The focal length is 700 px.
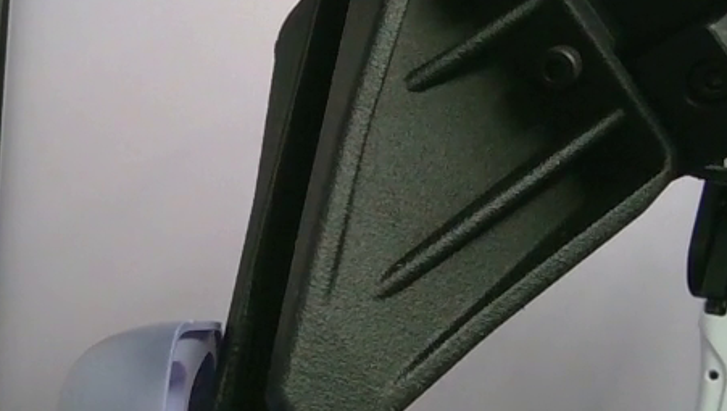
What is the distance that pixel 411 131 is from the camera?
0.102m

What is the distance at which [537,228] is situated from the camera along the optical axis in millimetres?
108

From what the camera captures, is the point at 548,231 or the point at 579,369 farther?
the point at 579,369

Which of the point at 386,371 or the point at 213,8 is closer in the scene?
the point at 386,371

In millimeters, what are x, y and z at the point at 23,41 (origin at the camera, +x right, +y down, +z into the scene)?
(-408, -198, 803)

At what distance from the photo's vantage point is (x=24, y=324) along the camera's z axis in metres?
0.813

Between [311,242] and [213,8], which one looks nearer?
[311,242]

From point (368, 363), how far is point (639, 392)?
66.7cm

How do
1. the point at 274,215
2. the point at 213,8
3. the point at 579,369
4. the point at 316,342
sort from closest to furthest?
the point at 316,342 → the point at 274,215 → the point at 579,369 → the point at 213,8

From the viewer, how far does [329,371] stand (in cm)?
8.9

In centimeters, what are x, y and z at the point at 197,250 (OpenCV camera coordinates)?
(-18.4, 5.0, 76.0)

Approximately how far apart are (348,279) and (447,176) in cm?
2.2

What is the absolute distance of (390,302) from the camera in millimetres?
94

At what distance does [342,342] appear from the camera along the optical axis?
90mm

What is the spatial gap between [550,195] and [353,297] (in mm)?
37

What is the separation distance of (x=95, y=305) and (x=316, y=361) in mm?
771

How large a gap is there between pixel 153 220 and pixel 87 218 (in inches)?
3.46

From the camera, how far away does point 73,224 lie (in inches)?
31.27

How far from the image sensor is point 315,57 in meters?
0.123

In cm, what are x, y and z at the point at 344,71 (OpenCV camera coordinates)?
(-0.3, -2.0, 10.3)

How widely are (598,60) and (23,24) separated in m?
0.844

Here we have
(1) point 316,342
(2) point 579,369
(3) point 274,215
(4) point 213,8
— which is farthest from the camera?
(4) point 213,8

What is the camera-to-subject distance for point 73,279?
2.610 feet
